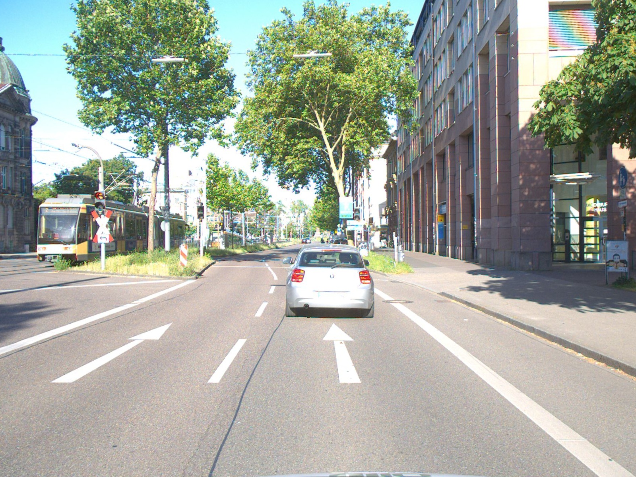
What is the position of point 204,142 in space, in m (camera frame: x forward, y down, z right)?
(31.94, -4.51, -5.61)

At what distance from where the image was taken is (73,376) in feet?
23.8

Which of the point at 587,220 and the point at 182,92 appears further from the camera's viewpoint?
the point at 587,220

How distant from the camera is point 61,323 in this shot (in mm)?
11652

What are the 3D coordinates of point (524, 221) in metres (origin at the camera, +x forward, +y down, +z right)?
(26.07, -0.66, 8.52)

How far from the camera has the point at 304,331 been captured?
10.6 metres

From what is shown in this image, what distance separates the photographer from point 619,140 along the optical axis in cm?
1642

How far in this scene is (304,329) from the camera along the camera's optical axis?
11.0 m

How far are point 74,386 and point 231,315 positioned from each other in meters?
6.51

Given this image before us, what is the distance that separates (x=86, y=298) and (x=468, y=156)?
28.0 metres

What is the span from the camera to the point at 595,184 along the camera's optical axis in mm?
33298

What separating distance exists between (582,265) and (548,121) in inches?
537

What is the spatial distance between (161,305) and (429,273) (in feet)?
47.5

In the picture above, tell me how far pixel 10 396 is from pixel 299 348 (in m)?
3.86

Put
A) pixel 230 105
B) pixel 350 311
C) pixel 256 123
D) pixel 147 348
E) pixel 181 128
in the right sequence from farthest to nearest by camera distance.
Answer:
pixel 256 123, pixel 181 128, pixel 230 105, pixel 350 311, pixel 147 348

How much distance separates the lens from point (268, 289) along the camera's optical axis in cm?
1963

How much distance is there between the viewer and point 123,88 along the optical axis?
3001cm

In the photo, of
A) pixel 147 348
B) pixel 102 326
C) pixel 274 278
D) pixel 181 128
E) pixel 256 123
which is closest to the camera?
pixel 147 348

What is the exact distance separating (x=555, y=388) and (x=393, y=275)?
2063cm

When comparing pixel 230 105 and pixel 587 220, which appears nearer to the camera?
pixel 230 105

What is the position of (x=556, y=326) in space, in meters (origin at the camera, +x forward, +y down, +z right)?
(10.77, 1.43, 4.05)

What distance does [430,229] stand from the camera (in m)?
54.2

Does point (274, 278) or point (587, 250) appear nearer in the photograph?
point (274, 278)
